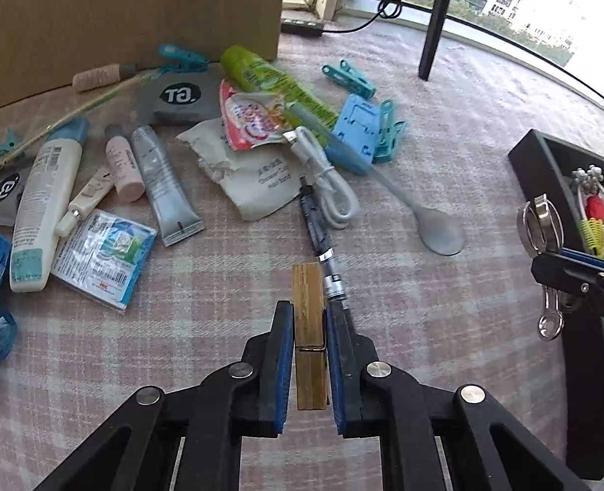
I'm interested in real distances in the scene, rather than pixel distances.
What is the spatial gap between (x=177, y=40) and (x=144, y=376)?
0.920 feet

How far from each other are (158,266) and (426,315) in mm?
176

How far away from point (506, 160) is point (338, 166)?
0.196 meters

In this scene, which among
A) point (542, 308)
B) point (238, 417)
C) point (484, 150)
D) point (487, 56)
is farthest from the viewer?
point (487, 56)

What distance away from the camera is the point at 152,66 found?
0.242 m

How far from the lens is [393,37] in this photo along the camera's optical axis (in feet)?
1.062

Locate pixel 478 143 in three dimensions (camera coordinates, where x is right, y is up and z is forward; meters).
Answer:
(0.182, 0.103, 0.264)

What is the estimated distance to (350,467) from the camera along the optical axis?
146 mm

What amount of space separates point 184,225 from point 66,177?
10.0cm

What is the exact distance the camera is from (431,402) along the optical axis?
0.227ft

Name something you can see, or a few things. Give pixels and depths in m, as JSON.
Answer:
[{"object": "black storage box", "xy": [534, 162], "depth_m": 0.229}, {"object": "grainy wooden clothespin", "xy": [308, 321], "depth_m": 0.119}]

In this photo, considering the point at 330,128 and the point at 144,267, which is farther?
the point at 330,128

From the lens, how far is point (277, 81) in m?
0.236

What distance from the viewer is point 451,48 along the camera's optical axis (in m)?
0.347

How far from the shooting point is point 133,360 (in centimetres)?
15.3

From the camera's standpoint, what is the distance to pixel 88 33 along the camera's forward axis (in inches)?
7.35

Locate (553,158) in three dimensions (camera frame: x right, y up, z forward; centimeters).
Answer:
(24.2, 8.1, 21.2)

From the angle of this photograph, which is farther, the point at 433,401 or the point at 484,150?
the point at 484,150
